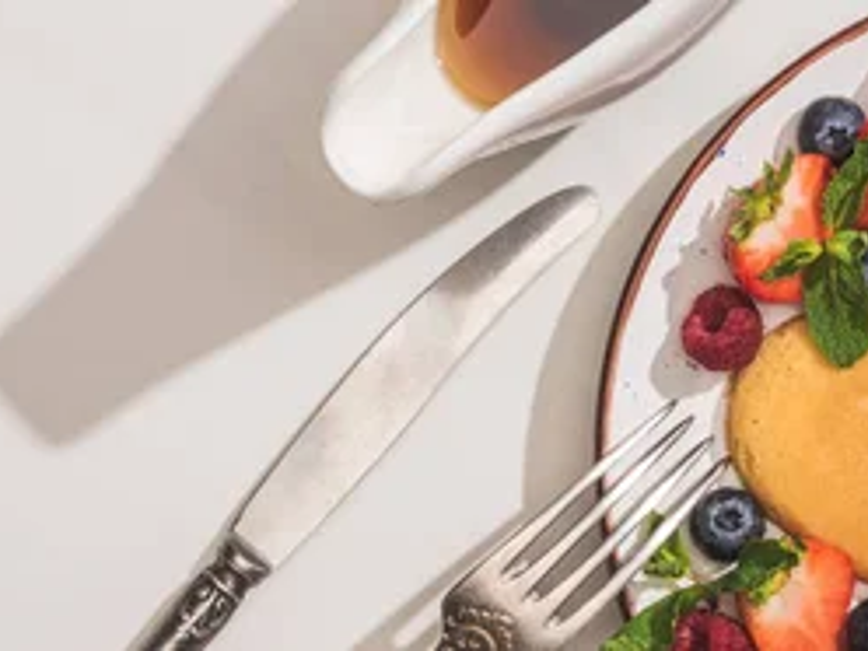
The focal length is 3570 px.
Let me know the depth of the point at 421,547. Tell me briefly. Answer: Around 0.847 meters.
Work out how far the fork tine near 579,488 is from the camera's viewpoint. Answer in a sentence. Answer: It's roughly 0.803 meters from the lens.
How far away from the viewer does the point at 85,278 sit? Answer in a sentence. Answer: It's 0.855 meters away.
